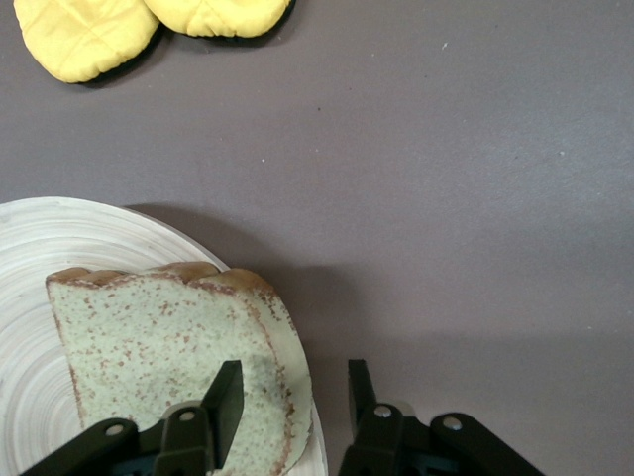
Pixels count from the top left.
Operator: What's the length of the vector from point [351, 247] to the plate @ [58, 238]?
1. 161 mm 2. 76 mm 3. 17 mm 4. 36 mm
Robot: 1.
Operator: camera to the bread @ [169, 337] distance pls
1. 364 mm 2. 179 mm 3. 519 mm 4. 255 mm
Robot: 2.
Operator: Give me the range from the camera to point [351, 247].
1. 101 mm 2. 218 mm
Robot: 2.
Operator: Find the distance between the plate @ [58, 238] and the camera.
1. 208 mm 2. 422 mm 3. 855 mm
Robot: 1.
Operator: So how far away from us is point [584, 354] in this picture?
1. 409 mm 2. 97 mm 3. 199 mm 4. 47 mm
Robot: 3.
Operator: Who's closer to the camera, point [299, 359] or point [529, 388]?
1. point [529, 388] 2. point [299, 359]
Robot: 2.
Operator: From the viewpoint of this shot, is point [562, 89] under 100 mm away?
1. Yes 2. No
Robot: 2.
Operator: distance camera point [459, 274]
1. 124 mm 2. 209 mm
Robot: 2.
